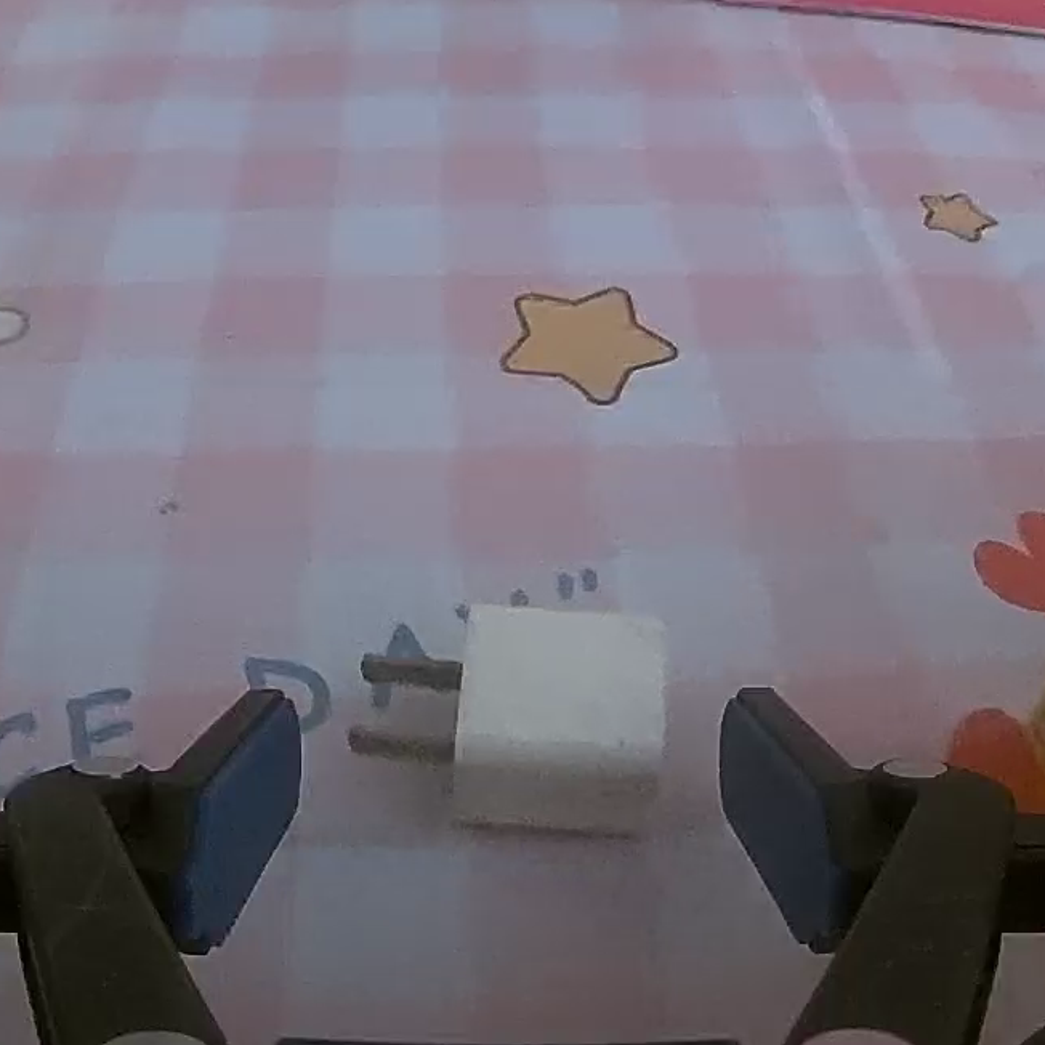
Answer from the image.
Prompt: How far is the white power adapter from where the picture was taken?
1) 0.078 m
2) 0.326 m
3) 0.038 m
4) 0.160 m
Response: 4)

